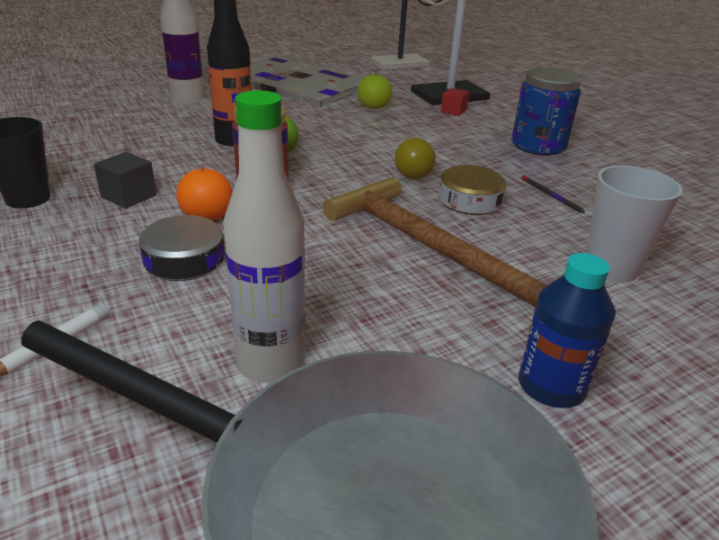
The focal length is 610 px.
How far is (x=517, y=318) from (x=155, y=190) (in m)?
0.473

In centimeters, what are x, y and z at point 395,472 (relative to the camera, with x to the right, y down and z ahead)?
(2.6, 14.4, 43.3)

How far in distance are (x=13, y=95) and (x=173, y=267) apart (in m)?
0.690

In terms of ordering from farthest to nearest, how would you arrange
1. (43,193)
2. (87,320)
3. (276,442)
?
(43,193), (87,320), (276,442)

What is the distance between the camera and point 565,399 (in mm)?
493

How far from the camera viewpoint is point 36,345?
435 millimetres

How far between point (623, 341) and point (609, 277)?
10.4 centimetres

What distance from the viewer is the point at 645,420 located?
19.35 inches

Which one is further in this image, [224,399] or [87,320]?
[87,320]

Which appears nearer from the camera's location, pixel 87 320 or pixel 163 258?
pixel 87 320

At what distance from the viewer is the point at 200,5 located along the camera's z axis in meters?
1.787

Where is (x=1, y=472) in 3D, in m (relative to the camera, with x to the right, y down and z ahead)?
(-0.250, 0.141, 0.424)

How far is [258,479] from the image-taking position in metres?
0.418

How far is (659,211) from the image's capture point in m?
0.600

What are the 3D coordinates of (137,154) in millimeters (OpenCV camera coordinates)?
(-322, -168, 882)

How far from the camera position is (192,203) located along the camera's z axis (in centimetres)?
69.2

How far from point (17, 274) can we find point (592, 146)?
2.767ft

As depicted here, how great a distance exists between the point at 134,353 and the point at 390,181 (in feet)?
1.292

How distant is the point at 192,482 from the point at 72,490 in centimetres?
8.0

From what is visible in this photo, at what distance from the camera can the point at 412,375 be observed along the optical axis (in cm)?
47.8

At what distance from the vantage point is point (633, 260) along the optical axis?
2.097 feet

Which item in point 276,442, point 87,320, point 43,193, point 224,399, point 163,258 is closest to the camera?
point 276,442
